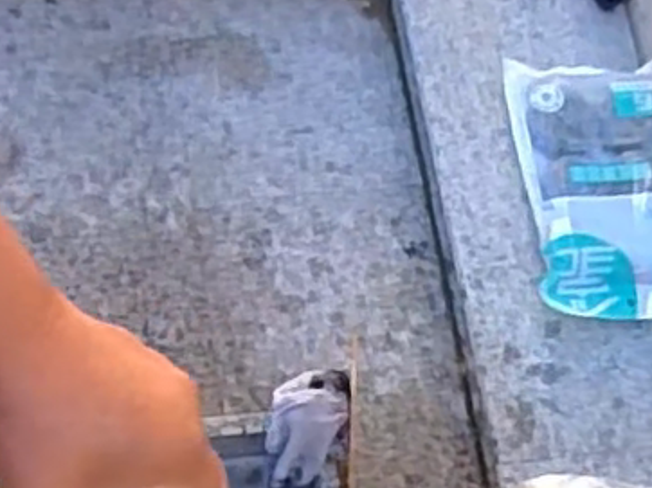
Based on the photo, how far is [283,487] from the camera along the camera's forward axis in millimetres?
1094

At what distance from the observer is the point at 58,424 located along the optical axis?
15.00 inches

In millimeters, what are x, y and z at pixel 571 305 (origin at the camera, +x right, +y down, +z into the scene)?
(278, 70, 1295)

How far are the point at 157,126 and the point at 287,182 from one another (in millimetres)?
171

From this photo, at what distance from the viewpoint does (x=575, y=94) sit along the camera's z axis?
54.72 inches

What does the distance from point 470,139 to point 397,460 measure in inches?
15.40

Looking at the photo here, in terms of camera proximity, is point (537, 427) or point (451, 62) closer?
point (537, 427)

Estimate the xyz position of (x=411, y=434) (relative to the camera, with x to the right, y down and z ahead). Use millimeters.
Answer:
(98, 220, 1288)

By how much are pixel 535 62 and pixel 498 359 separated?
38.9 centimetres

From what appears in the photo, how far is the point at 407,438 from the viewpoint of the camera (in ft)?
4.22

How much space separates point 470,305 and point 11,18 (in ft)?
2.13

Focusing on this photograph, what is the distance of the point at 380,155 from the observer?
4.626 ft

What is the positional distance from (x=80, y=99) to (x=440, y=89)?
0.44 meters

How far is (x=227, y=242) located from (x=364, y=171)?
0.659ft

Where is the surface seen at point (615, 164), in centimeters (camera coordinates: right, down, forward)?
(33.7, -9.2, 135.2)

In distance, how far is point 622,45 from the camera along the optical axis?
56.91 inches

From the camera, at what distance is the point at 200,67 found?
139.2cm

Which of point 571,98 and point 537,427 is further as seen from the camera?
point 571,98

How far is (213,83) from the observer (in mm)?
1390

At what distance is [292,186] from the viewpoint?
1365 mm
